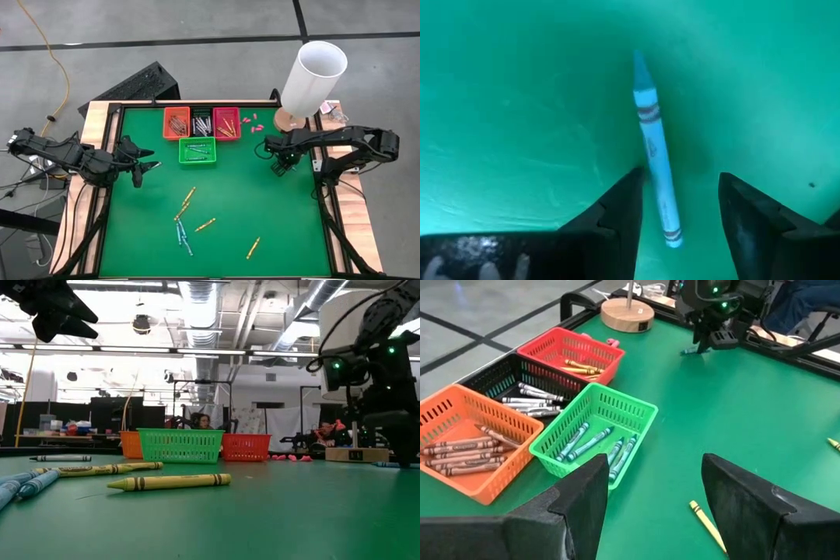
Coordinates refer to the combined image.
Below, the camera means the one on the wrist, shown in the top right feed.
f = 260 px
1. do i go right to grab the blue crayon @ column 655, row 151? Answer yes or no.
No.
